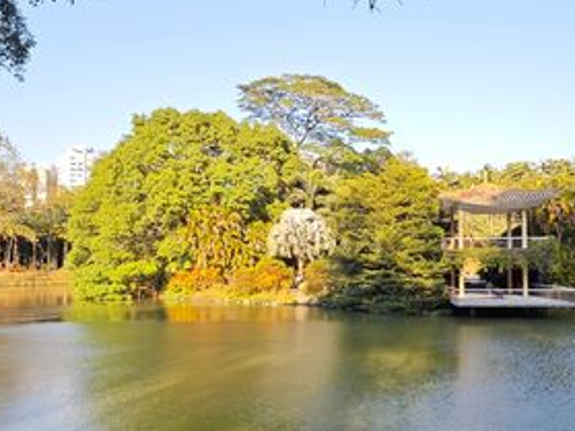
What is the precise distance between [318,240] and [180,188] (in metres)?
5.74

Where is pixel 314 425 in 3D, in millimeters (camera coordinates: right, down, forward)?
(372, 2919, 10878)

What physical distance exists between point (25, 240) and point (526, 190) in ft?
116

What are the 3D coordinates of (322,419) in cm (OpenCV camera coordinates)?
(50, 292, 1120)

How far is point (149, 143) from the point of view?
1242 inches

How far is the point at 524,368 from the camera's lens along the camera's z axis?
583 inches

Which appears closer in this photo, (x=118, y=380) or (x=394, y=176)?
(x=118, y=380)

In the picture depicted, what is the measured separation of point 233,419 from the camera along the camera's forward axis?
11302 mm

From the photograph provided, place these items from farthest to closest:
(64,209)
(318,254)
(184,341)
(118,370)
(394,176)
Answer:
(64,209)
(318,254)
(394,176)
(184,341)
(118,370)

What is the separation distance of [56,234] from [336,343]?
1254 inches

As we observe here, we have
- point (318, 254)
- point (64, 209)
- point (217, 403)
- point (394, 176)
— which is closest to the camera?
point (217, 403)

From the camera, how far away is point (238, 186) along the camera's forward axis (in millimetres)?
30249

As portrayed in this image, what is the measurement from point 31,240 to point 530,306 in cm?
3205

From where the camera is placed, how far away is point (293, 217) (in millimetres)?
28979

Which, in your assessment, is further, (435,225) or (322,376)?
(435,225)

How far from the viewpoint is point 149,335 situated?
20.8 meters

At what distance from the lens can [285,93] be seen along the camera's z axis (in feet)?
119

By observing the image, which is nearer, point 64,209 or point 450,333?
point 450,333

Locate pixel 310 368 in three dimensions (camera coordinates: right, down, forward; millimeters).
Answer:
(441, 2965, 15271)

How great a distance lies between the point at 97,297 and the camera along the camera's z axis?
102 ft

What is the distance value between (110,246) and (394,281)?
41.1 ft

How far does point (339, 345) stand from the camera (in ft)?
60.0

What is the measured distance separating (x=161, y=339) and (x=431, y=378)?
820 cm
